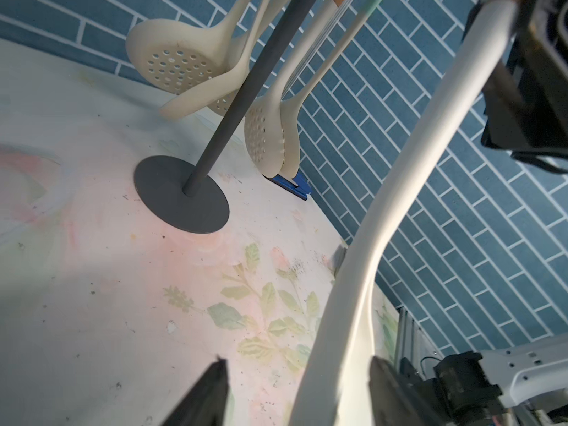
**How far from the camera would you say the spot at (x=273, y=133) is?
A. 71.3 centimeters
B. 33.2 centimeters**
B. 33.2 centimeters

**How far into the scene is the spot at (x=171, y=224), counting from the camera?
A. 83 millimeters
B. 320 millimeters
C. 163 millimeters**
B. 320 millimeters

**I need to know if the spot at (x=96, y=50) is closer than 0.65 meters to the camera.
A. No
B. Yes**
B. Yes

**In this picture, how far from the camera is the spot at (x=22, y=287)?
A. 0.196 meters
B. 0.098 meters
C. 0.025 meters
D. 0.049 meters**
A. 0.196 meters

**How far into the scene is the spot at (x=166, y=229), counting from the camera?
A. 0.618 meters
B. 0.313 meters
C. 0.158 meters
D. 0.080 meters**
B. 0.313 meters

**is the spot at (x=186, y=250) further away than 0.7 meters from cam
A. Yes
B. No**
B. No

